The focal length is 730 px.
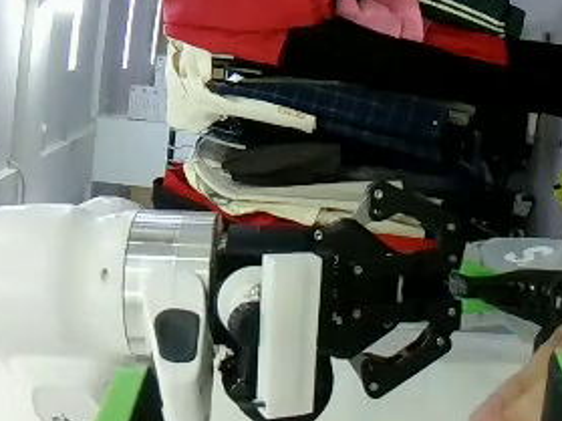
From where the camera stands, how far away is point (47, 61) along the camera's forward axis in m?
4.314

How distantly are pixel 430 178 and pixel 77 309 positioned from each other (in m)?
1.671

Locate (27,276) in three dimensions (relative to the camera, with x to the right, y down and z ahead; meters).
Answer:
(-0.143, 0.038, 0.397)

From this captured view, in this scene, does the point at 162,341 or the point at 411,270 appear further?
the point at 411,270

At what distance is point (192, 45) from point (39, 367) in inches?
61.22

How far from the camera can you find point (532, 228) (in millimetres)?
3010

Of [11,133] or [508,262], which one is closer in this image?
[508,262]

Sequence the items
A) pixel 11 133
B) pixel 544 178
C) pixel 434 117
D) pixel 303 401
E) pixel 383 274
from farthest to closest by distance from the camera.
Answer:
pixel 11 133
pixel 544 178
pixel 434 117
pixel 383 274
pixel 303 401

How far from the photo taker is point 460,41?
1818 mm

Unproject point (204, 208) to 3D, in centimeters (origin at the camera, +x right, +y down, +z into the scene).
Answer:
(-21.0, -0.5, 200.0)

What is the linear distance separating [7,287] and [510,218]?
2.945 m

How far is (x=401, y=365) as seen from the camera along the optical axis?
0.419 m

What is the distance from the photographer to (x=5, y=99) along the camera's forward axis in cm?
369.6

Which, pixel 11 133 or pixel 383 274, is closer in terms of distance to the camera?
pixel 383 274

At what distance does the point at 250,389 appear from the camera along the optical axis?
0.355m

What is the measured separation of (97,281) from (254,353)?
10.5 centimetres

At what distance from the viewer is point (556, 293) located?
1.129ft

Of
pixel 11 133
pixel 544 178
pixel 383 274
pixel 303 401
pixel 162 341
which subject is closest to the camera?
pixel 303 401

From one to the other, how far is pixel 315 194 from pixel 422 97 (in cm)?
38.9

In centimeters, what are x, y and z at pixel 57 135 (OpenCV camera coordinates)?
(-150.4, -48.4, 474.9)

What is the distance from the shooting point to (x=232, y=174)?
1919 millimetres

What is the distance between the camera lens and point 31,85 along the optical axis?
4076 millimetres

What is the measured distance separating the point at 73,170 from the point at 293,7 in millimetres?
3867
